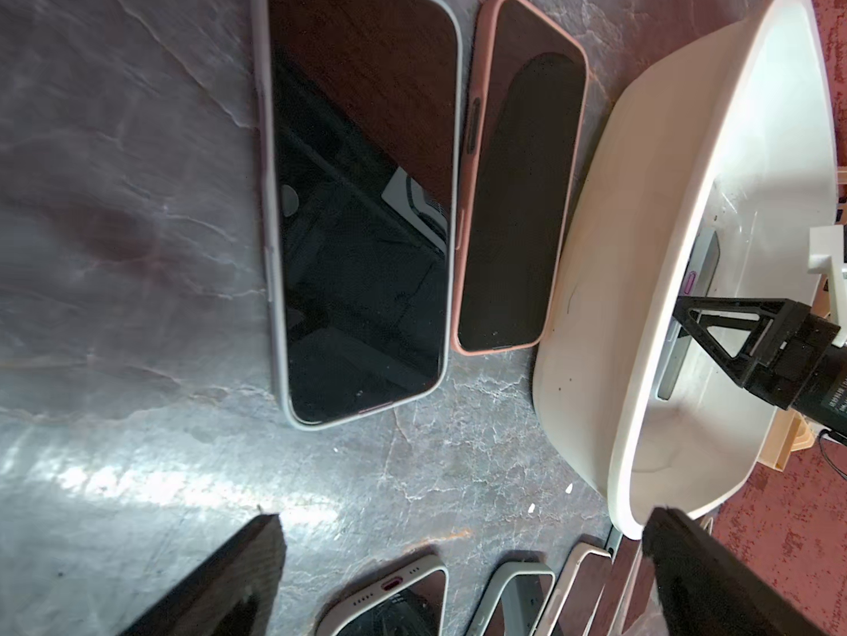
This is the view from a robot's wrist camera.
gripper pushed 30cm where it points... still short of the pink-cased phone at (489, 15)? -> no
Work out how far left or right the pink-cased phone at (489, 15) is from the claw. -> Around 0.9cm to the right.
